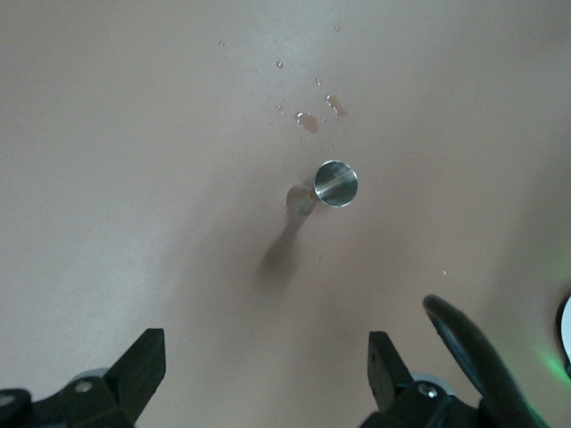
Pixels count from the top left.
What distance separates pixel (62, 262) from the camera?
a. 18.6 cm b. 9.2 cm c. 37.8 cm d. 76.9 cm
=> c.
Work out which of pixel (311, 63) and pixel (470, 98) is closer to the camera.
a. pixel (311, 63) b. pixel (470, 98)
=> a.
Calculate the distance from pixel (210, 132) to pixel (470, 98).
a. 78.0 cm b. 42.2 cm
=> b.
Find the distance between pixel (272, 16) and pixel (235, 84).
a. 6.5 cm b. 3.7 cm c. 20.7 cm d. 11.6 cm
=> d.
